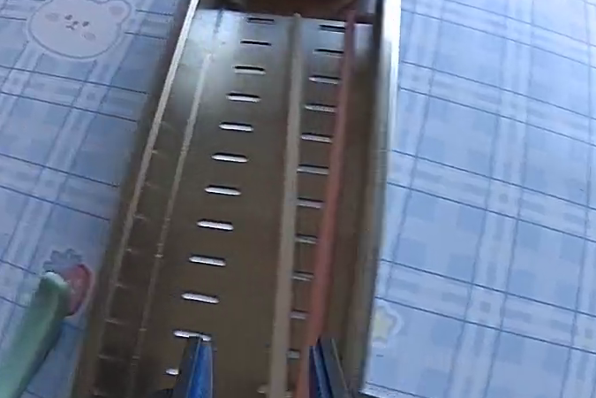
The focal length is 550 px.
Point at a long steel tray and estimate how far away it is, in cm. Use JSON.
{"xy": [163, 164], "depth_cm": 22.6}
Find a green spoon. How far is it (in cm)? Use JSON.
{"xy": [4, 386], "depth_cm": 21.1}
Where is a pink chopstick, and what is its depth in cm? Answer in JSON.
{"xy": [328, 235], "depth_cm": 22.4}
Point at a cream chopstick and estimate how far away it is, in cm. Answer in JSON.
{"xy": [284, 244], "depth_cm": 22.7}
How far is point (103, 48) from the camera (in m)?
0.277
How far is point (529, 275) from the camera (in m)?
0.213
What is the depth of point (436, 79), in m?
0.251
